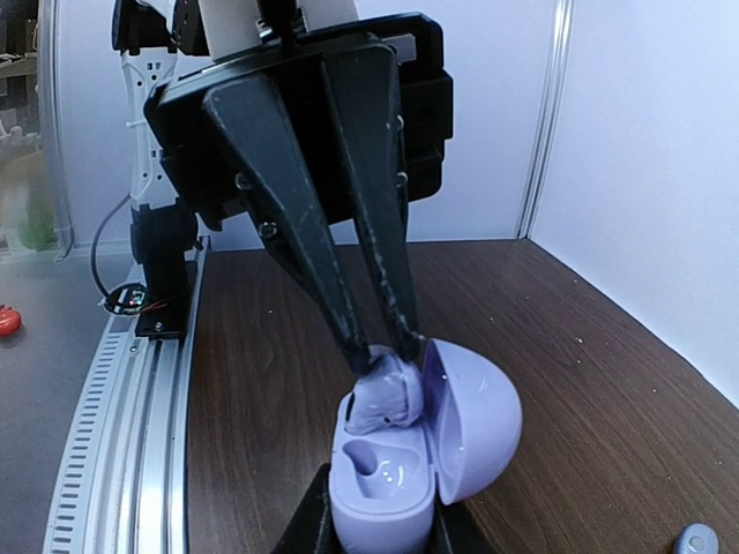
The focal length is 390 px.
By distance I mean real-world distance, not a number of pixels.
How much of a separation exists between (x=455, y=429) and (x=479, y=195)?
2.731 ft

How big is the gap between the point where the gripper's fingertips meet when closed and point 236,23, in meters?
0.14

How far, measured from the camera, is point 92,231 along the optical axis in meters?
0.61

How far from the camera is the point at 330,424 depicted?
1.189 feet

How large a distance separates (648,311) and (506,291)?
28.1 cm

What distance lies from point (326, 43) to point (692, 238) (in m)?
0.67

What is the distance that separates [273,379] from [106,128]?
529mm

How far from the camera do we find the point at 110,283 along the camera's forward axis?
527 mm

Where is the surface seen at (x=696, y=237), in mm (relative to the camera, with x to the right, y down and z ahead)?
(525, -61, 487)

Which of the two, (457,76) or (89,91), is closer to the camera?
(89,91)

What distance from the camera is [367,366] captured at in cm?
7.9

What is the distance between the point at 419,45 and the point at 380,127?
52 millimetres

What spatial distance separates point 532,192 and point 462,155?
22.0cm

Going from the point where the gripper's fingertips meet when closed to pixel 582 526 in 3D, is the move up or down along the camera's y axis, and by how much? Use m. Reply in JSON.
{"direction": "down", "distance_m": 0.170}

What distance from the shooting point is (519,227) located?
36.40 inches

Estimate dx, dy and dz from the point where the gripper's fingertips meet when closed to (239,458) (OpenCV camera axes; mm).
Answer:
(-123, 111, 219)

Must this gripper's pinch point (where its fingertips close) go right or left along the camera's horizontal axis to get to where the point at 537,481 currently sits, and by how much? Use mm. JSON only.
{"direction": "right", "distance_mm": 151}

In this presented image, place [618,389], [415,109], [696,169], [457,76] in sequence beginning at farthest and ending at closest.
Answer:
[457,76] → [696,169] → [618,389] → [415,109]

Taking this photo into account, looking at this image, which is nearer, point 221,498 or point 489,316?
point 221,498

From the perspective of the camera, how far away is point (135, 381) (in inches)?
14.34

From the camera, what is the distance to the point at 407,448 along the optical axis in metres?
0.07

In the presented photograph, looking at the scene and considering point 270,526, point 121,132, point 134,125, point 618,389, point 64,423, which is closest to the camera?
point 270,526

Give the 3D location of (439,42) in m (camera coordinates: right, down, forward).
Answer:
(0.022, -0.078, 0.114)

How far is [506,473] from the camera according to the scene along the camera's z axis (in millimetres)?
322

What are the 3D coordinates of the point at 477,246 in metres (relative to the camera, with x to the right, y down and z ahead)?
(0.214, -0.059, 0.799)

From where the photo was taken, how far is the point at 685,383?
44.1 centimetres

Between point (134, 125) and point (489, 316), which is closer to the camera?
point (134, 125)
